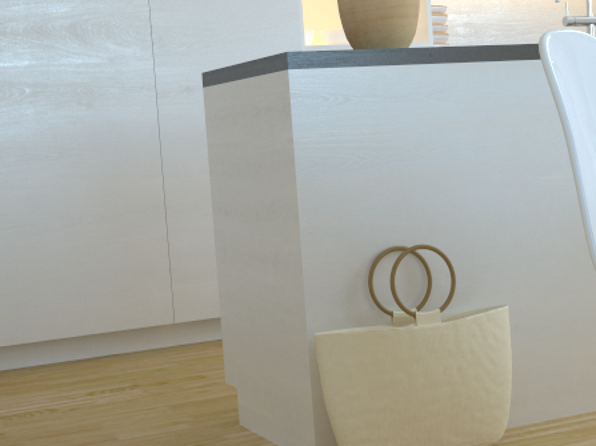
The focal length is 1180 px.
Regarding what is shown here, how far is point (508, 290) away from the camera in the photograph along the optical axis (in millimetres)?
2904

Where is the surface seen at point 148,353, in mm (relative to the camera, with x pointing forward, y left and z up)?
(4419, 553, -485)

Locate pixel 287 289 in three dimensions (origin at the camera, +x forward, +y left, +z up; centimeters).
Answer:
(278, 2, -16)

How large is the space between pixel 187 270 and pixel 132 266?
21 centimetres

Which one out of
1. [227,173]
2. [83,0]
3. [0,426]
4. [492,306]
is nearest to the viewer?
[492,306]

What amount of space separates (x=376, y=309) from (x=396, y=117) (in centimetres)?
45

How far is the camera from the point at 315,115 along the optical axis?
8.80ft

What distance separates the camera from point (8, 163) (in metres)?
4.19

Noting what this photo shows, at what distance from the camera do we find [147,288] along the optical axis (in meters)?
4.40

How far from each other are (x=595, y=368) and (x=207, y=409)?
1.11m

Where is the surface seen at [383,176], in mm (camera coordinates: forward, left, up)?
(2757, -200, 109)

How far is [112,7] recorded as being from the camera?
4.32 metres

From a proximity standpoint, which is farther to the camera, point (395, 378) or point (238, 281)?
point (238, 281)

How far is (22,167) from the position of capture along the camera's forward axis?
166 inches

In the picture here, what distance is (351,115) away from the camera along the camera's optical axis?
2.72 meters

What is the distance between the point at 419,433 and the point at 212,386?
119 centimetres

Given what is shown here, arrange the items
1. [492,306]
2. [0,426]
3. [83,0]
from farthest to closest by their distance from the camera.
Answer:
1. [83,0]
2. [0,426]
3. [492,306]

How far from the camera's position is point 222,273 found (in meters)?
3.20

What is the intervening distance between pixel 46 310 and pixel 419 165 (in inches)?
76.4

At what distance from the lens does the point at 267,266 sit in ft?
9.47

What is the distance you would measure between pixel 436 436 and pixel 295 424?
350 mm

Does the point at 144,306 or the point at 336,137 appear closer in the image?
the point at 336,137

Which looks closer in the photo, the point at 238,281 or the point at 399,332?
the point at 399,332
